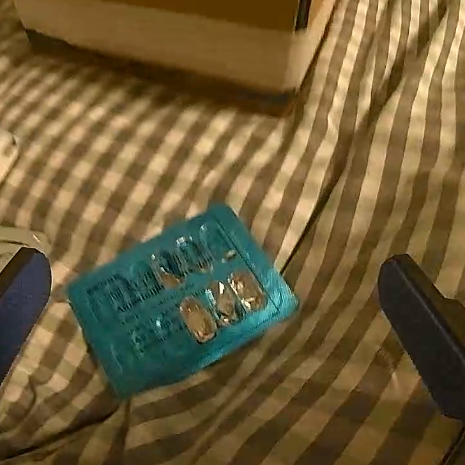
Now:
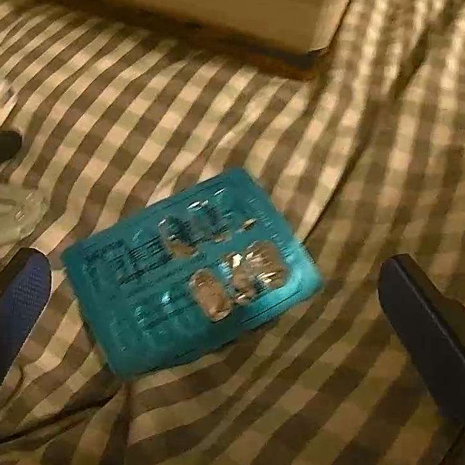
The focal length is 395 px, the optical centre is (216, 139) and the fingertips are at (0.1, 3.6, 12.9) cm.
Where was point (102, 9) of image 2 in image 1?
[94, 60]
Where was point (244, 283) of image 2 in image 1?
[228, 307]
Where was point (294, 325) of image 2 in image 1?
[273, 343]
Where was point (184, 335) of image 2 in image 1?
[176, 355]
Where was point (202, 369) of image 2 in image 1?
[194, 386]
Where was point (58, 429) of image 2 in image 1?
[66, 441]
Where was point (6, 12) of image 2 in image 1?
[5, 64]
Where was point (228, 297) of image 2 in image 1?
[213, 321]
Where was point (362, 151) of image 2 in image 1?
[335, 182]
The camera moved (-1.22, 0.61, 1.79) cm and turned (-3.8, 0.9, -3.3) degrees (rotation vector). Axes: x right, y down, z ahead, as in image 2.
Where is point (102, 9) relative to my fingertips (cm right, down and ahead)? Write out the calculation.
In image 1: (94, 60)
Lens distortion: too large to triangulate
Estimated depth ≈ 23.2 cm
Right of the camera ≈ -7.2 cm
Down from the camera ≈ -8.2 cm
Offset = (right, down, depth) - fingertips = (-7.2, -8.2, 23.2) - (0.1, 3.6, 12.9) = (-7.3, -11.8, 10.3) cm
If I closed now, would that point be between the fingertips? no
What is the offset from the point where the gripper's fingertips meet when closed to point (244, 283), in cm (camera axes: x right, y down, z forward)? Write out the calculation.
In image 1: (228, 307)
Lens distortion: large, but it has little effect on this depth
With the camera's turn undone = (228, 307) rotated by (3.8, -0.9, 3.3) degrees = (213, 277)
Disparity in x = 213 - 244 = -31 px
Pixels from centre = 213 - 216 = -3 px
Depth = (focal length * move right - pixels from centre * move ahead) / disparity = (395 * (-1.22) - (-3) * 1.79) / (-31) = (-481.9 - (-5.37)) / (-31) = -476.53 / (-31) = 15.4 cm
Right of the camera ≈ 1.2 cm
Down from the camera ≈ 5.9 cm
Offset = (right, down, depth) - fingertips = (1.2, 5.9, 15.4) - (0.1, 3.6, 12.9) = (1.1, 2.3, 2.5) cm
If I closed now, would that point be between the fingertips? no
